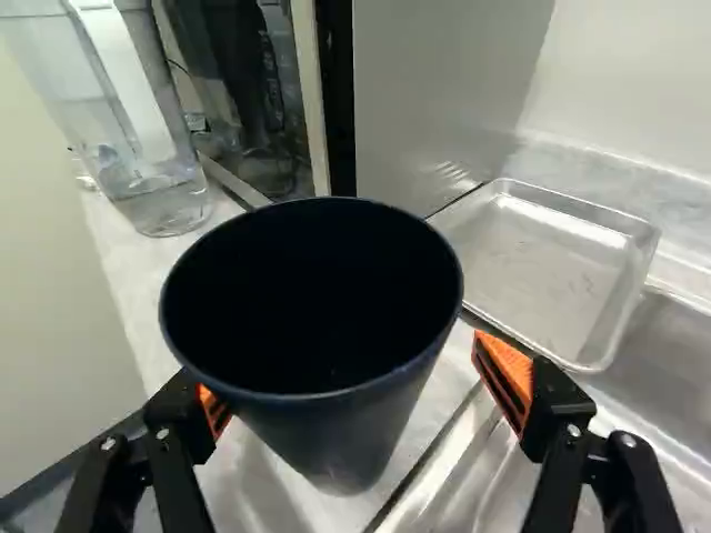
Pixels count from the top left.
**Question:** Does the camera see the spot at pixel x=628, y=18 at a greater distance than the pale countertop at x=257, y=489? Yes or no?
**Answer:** yes

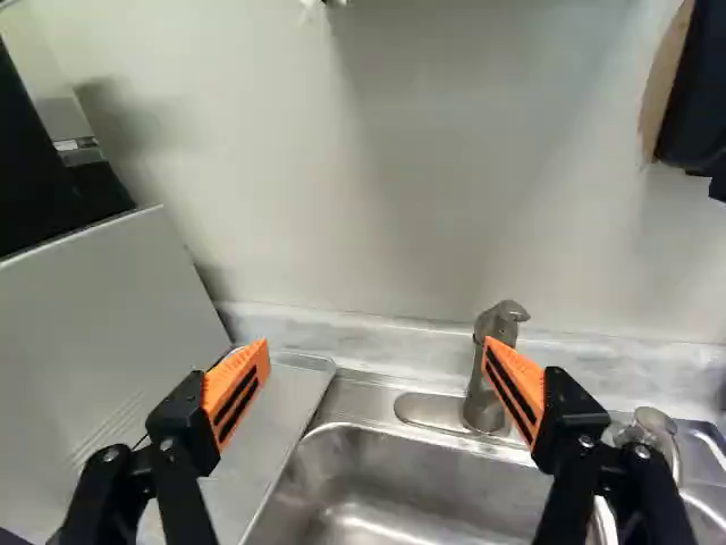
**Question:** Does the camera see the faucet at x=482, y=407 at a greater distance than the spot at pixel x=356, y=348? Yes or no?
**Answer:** no

